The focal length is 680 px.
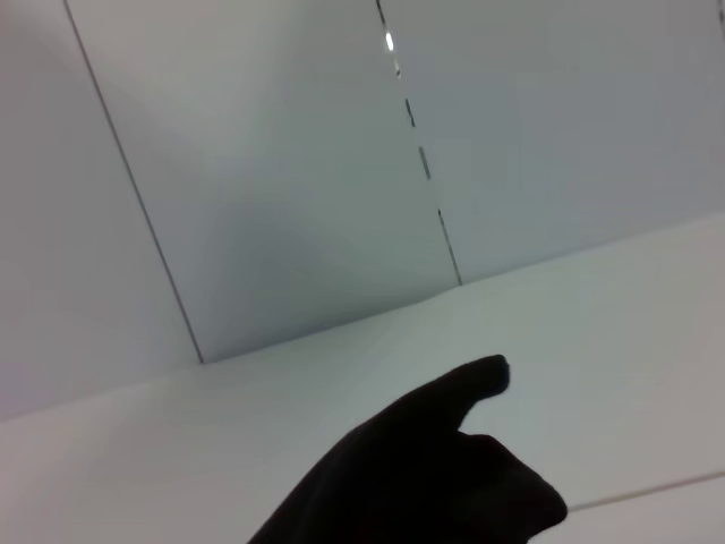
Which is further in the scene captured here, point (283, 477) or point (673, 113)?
point (673, 113)

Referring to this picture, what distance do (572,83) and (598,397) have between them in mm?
499

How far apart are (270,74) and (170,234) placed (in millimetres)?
266

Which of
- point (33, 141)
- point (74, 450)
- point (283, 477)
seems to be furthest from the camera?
point (33, 141)

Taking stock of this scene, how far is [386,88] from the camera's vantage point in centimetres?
89.0

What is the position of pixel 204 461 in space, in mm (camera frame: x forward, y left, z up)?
(633, 151, -172)

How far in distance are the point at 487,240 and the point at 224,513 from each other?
54.4 cm

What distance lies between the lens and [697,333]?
0.55 meters

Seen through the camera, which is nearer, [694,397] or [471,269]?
[694,397]

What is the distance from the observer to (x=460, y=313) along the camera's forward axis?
82.9cm

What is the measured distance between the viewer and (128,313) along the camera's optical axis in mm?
1016

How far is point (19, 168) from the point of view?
979mm

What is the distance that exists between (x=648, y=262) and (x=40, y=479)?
71.3cm

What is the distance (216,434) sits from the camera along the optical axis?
695mm

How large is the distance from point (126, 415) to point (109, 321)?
182 mm

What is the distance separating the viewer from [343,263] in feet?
3.15

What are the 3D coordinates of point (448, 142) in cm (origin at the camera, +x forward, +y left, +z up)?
(89.9, -10.3, 17.3)

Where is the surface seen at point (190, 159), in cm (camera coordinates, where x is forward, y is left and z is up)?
(94.8, 24.5, 15.8)

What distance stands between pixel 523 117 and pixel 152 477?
0.60 m

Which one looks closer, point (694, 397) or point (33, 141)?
point (694, 397)

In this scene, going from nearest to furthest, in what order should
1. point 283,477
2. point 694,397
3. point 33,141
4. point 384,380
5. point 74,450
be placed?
point 694,397 → point 283,477 → point 384,380 → point 74,450 → point 33,141

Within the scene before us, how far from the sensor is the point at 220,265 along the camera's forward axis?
38.63 inches

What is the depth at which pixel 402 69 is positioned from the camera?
34.72 inches
